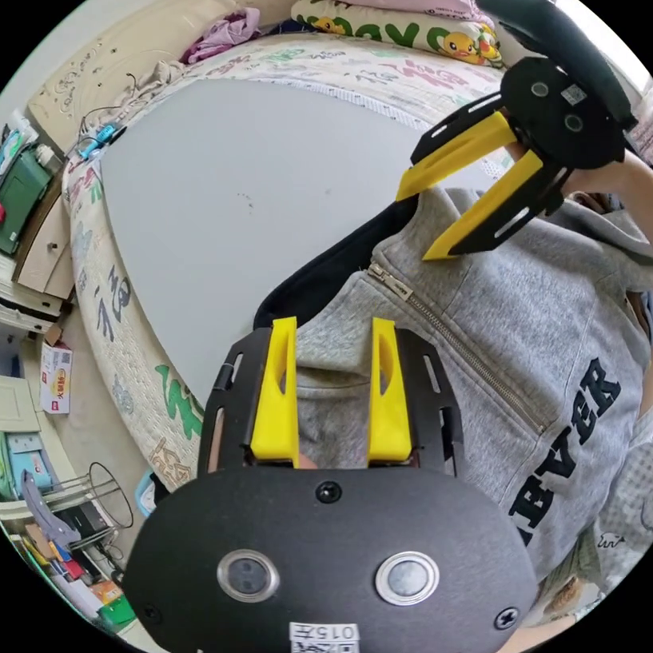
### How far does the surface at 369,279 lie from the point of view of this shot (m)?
0.188

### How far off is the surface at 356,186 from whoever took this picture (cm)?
22.3

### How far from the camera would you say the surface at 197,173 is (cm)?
25.6

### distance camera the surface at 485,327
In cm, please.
16.8

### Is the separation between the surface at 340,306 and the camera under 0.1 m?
no

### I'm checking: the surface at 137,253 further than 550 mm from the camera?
no

